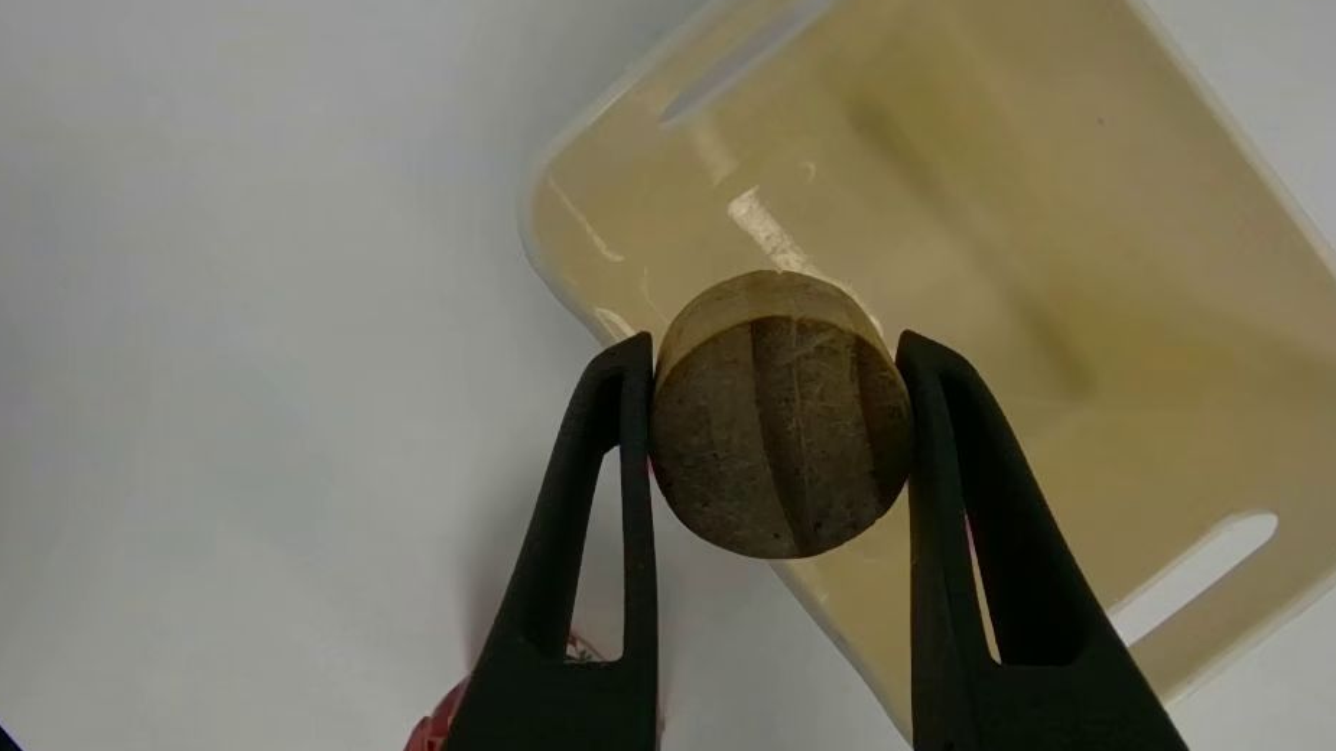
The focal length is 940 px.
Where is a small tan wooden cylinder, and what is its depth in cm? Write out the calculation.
Position in the image: (784, 435)
Edge pixels: (781, 272), (781, 558)
Size in pixels = 558 − 272 = 286 px
Actual size ≈ 3.6 cm
Distance = focal length × actual size / size in pixels = 940 × 3.6 / 286 = 11.8 cm
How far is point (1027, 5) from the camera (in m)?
0.252
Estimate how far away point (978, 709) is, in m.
0.074
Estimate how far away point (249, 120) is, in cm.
25.8
